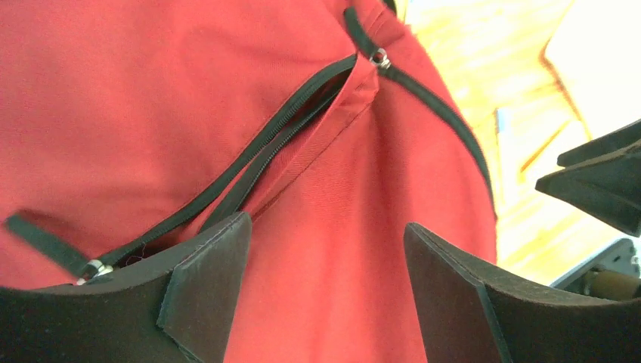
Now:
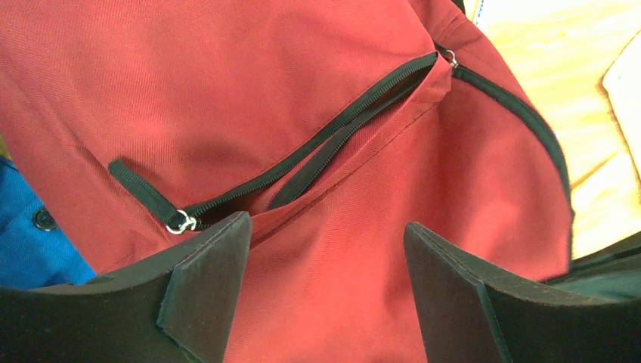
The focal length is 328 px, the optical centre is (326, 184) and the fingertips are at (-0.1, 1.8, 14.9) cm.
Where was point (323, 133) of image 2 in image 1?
[246, 154]
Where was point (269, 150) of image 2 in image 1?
[190, 179]
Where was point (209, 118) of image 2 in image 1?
[118, 154]
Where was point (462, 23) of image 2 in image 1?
[388, 18]
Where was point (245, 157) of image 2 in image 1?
[164, 190]
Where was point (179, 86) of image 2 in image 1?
[80, 123]
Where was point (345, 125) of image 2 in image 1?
[268, 142]
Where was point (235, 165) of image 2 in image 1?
[154, 201]
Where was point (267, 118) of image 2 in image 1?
[183, 144]
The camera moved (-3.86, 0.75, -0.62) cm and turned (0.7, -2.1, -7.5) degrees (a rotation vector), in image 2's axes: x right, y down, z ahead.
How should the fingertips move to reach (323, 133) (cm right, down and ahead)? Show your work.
In image 1: (246, 154)
Lens distortion: small
Without the rotation = (246, 154) rotated by (-0.7, 2.1, 7.5) degrees = (263, 149)
Disparity in x = 263 − 323 = -60 px
Pixels from centre = 263 − 326 = -63 px
Depth = (focal length × move right − pixels from centre × move ahead) ÷ disparity = (328 × (-3.86) − (-63) × (-0.62)) ÷ (-60) = (-1266.08 − 39.06) ÷ (-60) = -1305.14 ÷ (-60) = 21.8 cm
Right of the camera = (x − centre x) × depth ÷ focal length = (323 − 326) × 21.8 ÷ 328 = -0.2 cm
Down from the camera = (y − centre y) × depth ÷ focal length = (133 − 184) × 21.8 ÷ 328 = -3.4 cm
Offset = (right, down, depth) − fingertips = (-0.2, -3.4, 21.8) − (-0.1, 1.8, 14.9) = (-0.1, -5.2, 6.9) cm
Between the fingers? no
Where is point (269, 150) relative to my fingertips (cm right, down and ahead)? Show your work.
In image 1: (190, 179)
Lens distortion: small
Without the rotation = (190, 179) rotated by (-0.7, 2.1, 7.5) degrees = (205, 166)
Disparity in x = 205 − 269 = -64 px
Pixels from centre = 205 − 326 = -121 px
Depth = (focal length × move right − pixels from centre × move ahead) ÷ disparity = (328 × (-3.86) − (-121) × (-0.62)) ÷ (-64) = (-1266.08 − 75.02) ÷ (-64) = -1341.1 ÷ (-64) = 21.0 cm
Right of the camera = (x − centre x) × depth ÷ focal length = (269 − 326) × 21.0 ÷ 328 = -3.6 cm
Down from the camera = (y − centre y) × depth ÷ focal length = (150 − 184) × 21.0 ÷ 328 = -2.2 cm
Offset = (right, down, depth) − fingertips = (-3.6, -2.2, 21.0) − (-0.1, 1.8, 14.9) = (-3.5, -4.0, 6.1) cm
Between the fingers? no
